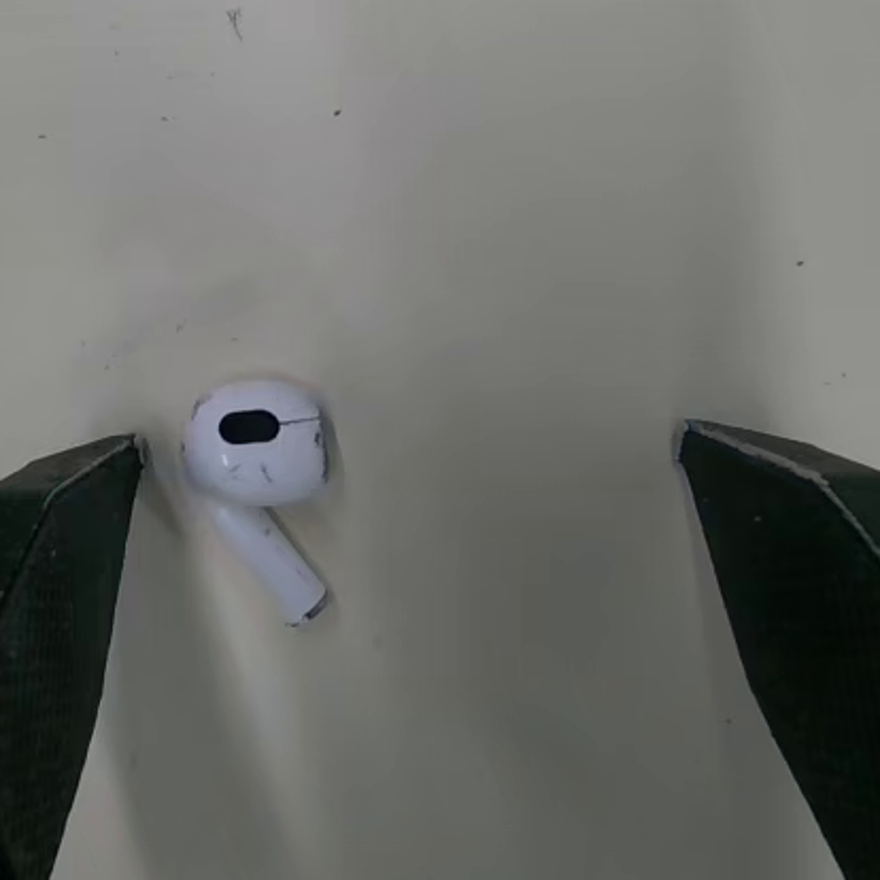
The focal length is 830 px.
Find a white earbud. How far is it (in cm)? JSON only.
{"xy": [256, 432], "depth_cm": 9.8}
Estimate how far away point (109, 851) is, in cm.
11.0
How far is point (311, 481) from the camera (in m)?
0.097
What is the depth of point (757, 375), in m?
0.101
